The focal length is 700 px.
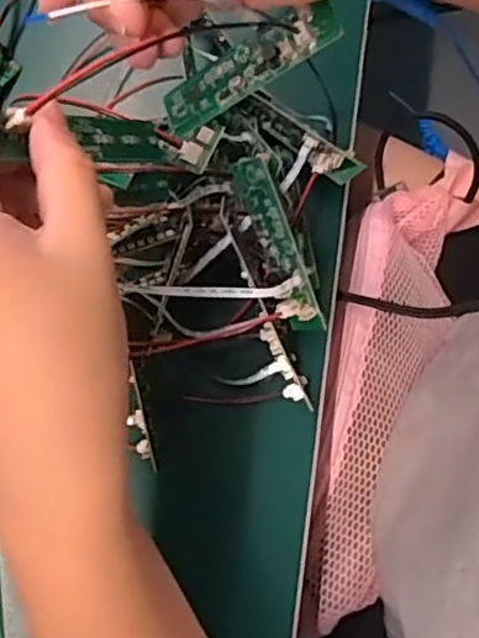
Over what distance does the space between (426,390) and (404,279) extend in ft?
0.242

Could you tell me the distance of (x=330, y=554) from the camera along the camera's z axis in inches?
16.27

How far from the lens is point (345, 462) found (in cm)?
41.1

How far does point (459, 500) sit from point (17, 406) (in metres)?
0.198

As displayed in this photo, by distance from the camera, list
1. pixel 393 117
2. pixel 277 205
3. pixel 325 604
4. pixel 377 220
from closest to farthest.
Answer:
pixel 277 205
pixel 325 604
pixel 377 220
pixel 393 117

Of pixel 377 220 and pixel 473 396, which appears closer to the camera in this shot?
pixel 473 396

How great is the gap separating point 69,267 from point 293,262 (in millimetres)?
151

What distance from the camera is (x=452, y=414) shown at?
1.211ft

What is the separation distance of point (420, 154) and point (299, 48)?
0.306m

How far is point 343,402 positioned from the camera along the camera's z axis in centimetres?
41.4

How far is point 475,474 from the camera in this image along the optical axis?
0.310 metres

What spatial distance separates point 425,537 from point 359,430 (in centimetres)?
10.6

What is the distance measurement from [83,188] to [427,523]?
0.710 feet

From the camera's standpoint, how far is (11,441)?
0.639ft

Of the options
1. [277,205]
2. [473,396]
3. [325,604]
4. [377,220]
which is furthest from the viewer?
[377,220]

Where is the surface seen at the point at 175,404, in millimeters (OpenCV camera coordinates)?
(-33, 42, 356)

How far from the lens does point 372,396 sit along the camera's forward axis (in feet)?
1.376

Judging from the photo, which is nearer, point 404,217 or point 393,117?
point 404,217

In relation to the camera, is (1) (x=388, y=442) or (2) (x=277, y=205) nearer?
(2) (x=277, y=205)

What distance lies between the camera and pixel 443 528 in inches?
11.85

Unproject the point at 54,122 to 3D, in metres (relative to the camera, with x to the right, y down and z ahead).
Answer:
(-0.056, -0.060, 0.203)

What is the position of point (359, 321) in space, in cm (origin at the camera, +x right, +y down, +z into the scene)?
(6.9, 0.0, 41.6)

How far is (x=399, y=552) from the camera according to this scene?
0.331 meters
